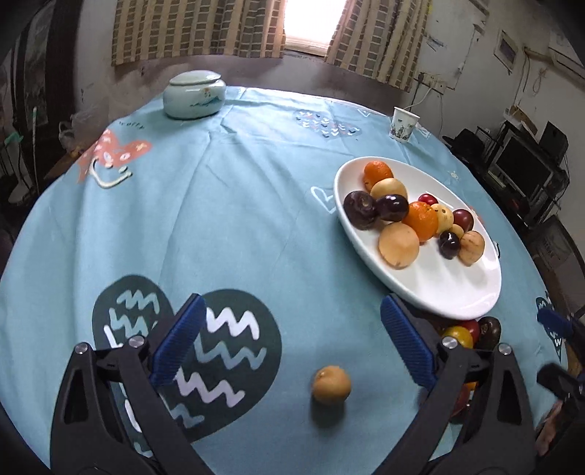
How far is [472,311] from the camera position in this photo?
15.5 centimetres

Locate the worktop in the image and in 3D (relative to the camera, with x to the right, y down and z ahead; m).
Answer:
(234, 219), at (-0.057, -0.012, 0.215)

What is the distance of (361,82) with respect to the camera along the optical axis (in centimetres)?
94.0

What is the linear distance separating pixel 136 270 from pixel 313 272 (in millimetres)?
153

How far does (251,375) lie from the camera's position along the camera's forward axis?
0.407ft

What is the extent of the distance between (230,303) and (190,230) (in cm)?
8.2

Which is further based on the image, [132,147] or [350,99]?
[350,99]

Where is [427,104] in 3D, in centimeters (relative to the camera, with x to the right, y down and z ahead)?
(80.2, -75.8, 99.5)

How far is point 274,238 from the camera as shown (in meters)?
0.209

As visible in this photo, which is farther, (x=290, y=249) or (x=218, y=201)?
(x=218, y=201)

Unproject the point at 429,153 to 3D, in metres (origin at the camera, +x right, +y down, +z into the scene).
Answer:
(0.373, -0.214, 0.501)

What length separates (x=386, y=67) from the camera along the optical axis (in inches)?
28.95

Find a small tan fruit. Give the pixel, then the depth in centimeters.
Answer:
(331, 385), 11.1 centimeters

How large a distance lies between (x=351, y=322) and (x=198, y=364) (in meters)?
0.119

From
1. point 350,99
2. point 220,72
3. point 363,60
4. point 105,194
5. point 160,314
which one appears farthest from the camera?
point 350,99

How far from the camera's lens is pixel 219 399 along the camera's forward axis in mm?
108

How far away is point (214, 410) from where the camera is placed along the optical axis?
10.1 centimetres

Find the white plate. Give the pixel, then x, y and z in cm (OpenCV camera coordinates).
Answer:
(449, 292), at (17.2, 6.6, 19.5)

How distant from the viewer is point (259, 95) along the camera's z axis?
522 millimetres

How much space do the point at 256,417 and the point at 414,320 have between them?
0.111 m
